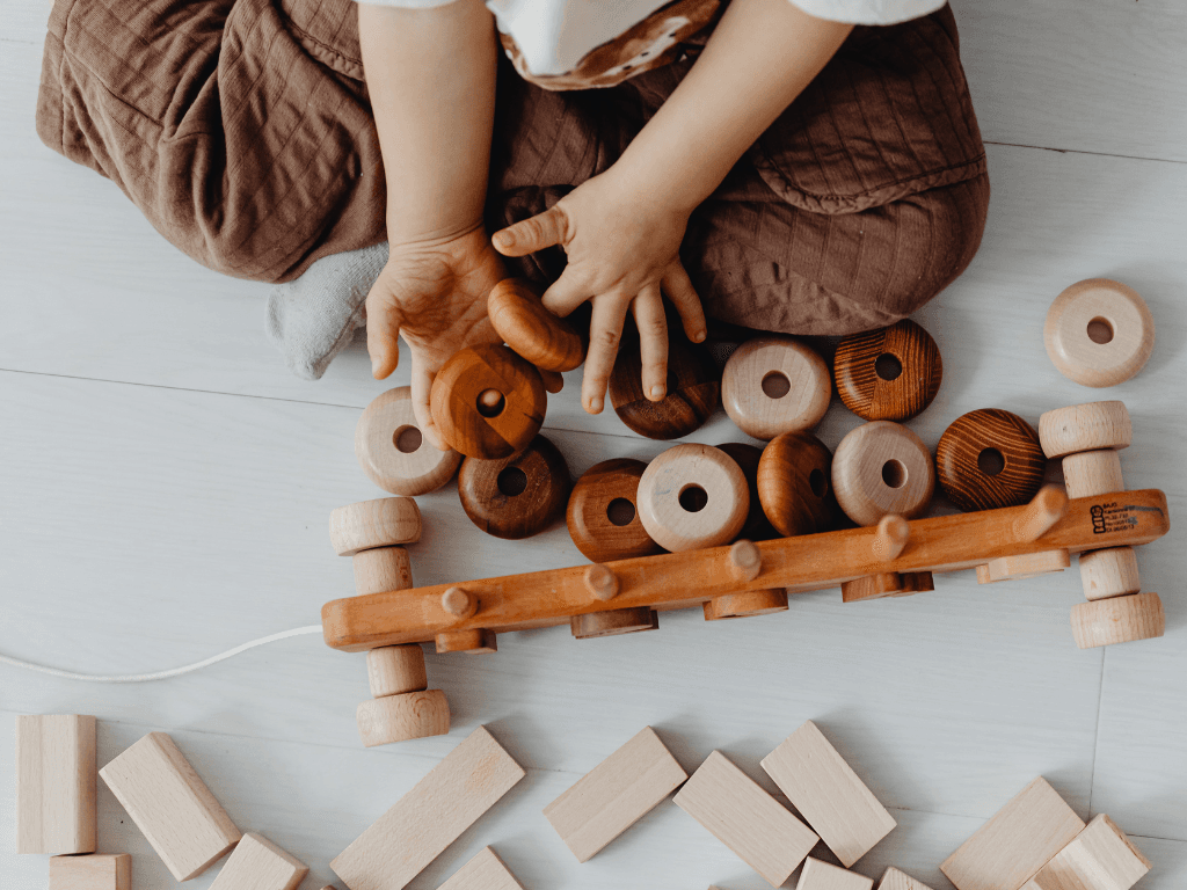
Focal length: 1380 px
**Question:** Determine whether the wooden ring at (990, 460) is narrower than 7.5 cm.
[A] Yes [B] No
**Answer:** [A] Yes

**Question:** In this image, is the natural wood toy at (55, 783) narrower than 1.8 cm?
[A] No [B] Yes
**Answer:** [A] No

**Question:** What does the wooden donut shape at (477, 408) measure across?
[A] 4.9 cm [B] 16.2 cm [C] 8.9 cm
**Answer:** [A] 4.9 cm

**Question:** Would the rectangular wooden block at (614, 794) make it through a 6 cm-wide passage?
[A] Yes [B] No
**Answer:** [A] Yes

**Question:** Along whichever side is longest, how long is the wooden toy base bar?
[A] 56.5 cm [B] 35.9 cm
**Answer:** [B] 35.9 cm

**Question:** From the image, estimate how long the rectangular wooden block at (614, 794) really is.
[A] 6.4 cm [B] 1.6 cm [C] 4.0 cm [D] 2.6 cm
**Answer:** [A] 6.4 cm

